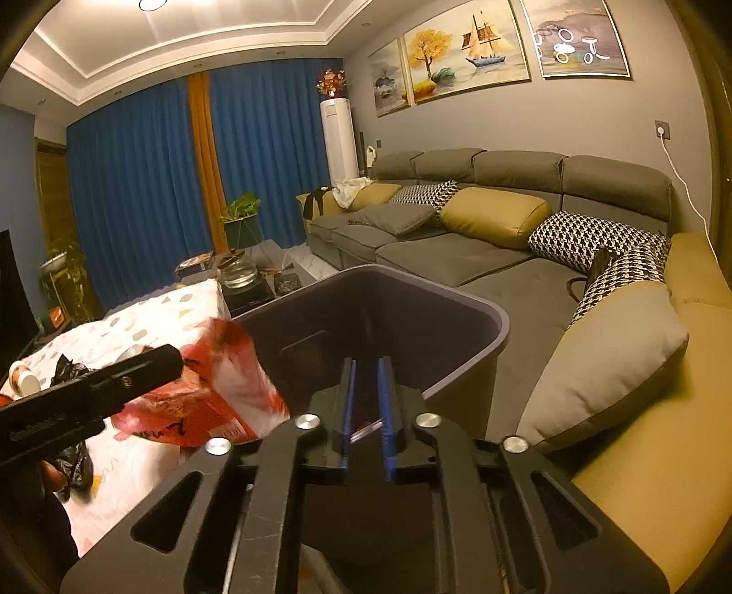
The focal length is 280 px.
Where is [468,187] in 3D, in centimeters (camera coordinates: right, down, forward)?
(68.8, -74.2, 168.3)

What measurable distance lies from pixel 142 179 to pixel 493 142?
3386mm

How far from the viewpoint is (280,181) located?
9.755 ft

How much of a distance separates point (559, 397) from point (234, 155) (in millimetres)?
3367

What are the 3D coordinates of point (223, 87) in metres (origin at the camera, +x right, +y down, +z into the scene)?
(-1.600, -2.400, 2.238)

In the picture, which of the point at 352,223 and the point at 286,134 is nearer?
the point at 352,223

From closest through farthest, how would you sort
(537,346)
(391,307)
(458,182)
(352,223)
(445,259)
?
(391,307) → (537,346) → (445,259) → (458,182) → (352,223)

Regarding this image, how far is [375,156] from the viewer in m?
2.930

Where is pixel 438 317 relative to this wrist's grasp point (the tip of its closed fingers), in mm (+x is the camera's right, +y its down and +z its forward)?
(64, -20, 114)

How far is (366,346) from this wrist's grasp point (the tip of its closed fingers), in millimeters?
232

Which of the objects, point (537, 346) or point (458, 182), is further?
point (458, 182)

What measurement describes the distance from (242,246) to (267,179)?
6.753 feet

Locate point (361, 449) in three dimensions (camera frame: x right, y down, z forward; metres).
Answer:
(-0.002, 0.071, 0.120)

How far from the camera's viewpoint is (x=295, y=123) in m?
2.802

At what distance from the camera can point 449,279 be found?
1.100 meters

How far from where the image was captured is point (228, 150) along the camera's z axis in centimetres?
256.0

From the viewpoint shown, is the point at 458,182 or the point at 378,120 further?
the point at 378,120

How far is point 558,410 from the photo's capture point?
28.6cm

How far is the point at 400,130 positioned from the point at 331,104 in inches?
37.41

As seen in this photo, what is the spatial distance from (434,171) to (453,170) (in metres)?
0.213

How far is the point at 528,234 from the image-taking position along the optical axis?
1.165 metres

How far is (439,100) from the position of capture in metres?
1.829

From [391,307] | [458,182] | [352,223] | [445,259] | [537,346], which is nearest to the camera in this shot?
[391,307]

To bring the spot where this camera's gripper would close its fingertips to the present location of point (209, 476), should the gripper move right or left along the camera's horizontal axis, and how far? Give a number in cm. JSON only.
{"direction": "left", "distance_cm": 3.9}

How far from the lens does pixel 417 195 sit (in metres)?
1.869

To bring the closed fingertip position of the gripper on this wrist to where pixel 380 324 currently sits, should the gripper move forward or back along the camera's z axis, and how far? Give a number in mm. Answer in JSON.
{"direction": "forward", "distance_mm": 210}

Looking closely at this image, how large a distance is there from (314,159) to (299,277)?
8.088ft
